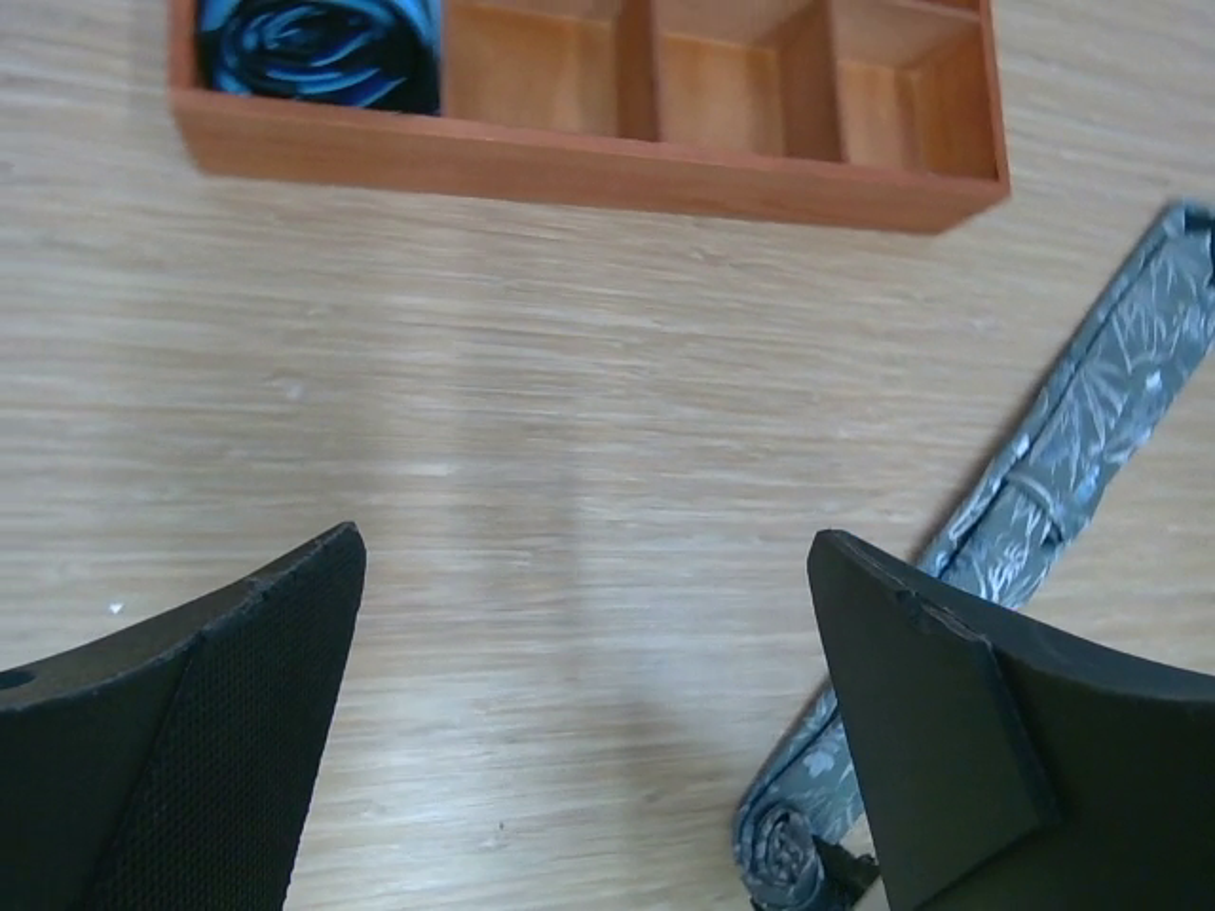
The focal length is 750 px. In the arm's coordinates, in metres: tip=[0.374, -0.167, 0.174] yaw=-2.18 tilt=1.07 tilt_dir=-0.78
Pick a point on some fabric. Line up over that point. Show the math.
Fabric: pixel (331, 52)
Where the gripper would land: (477, 567)
Gap right in the image ≈ -0.063 m
Gap up in the image ≈ 0.171 m
Image right, in the arm's axes = (cos(yaw), sin(yaw)) = (cos(-2.18), sin(-2.18)) = (-0.572, -0.820)
Image up, in the arm's axes = (-sin(yaw), cos(yaw)) = (0.820, -0.572)
Move = gap right · image right + gap up · image up = -0.063 · (-0.572, -0.820) + 0.171 · (0.820, -0.572) = (0.176, -0.046) m
New position = tip + move = (0.374, -0.167) + (0.176, -0.046) = (0.550, -0.213) m
Length of the move = √(0.176² + (-0.046)²) = 0.182 m
Lined up to begin with (within 0.02 m)? 0.182 ≥ 0.02, so no
